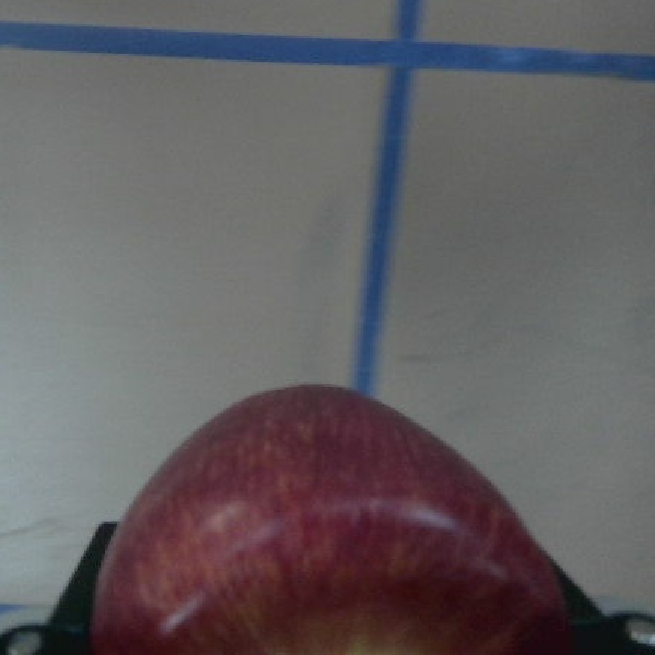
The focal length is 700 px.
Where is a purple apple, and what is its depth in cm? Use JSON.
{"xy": [312, 526], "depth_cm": 11.0}
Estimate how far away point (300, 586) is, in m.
0.108
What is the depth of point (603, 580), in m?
0.304
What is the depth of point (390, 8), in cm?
27.2
